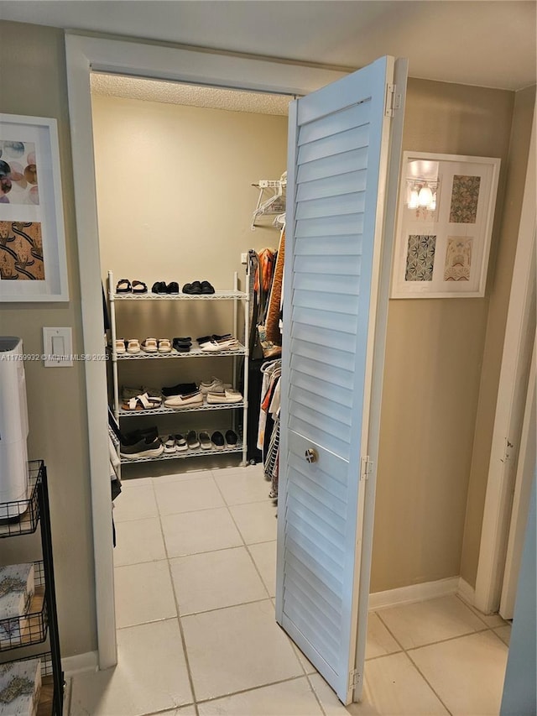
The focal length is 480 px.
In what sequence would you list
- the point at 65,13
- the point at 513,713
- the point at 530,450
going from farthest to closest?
1. the point at 530,450
2. the point at 65,13
3. the point at 513,713

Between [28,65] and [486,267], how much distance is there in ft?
5.95

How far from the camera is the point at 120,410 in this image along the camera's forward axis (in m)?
3.40

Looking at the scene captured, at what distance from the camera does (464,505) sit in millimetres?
2281

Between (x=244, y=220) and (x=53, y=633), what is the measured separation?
2964 millimetres

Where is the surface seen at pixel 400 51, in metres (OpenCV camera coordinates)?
(0.43, -1.01, 1.58)

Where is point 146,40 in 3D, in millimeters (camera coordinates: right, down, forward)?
(-389, -1010, 1525)

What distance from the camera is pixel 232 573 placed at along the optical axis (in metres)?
2.45

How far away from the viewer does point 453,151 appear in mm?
1904

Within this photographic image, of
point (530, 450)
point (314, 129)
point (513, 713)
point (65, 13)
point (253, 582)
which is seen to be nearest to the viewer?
point (513, 713)

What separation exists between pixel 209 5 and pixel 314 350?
1069 mm

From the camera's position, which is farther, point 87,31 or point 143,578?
point 143,578

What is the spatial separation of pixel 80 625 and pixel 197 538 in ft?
3.11

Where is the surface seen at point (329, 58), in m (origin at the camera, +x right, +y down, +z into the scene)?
(0.21, -1.04, 1.66)

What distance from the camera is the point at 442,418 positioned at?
7.02 feet

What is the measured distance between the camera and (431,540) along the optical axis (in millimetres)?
2260

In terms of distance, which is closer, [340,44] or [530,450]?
[340,44]

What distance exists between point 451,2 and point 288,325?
1086 mm

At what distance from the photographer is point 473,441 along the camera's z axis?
221cm

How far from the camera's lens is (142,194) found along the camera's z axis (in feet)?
11.4

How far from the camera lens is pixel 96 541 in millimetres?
1784

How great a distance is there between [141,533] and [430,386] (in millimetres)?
1833

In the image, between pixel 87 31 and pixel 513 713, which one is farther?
pixel 87 31
